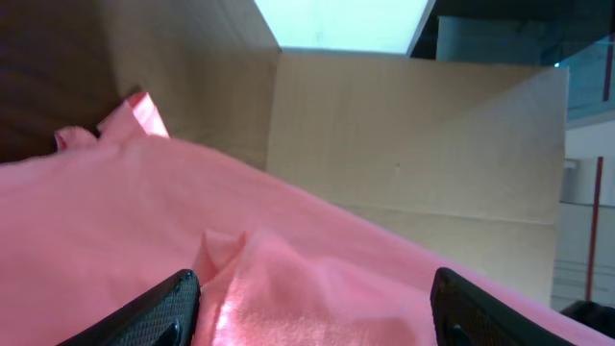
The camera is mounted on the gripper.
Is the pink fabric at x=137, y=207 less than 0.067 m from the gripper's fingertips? No
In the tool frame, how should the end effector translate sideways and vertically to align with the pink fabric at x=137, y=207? Left: 0.106 m / down: 0.031 m
